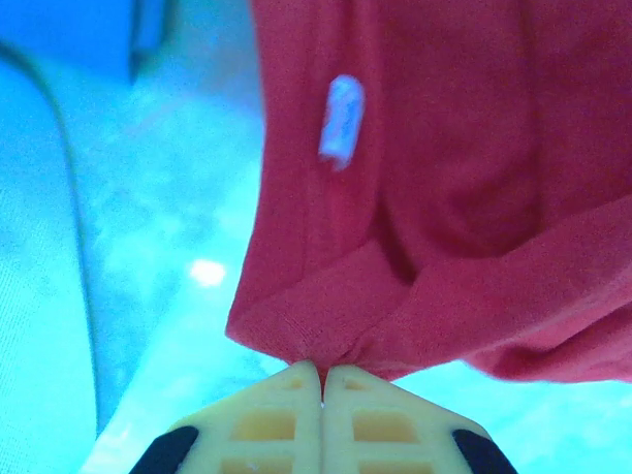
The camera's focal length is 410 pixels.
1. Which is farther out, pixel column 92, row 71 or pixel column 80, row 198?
Pixel column 80, row 198.
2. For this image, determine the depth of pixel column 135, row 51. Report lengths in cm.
Approximately 14.6 centimeters.
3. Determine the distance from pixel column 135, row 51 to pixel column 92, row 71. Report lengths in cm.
Approximately 1.7 centimeters.
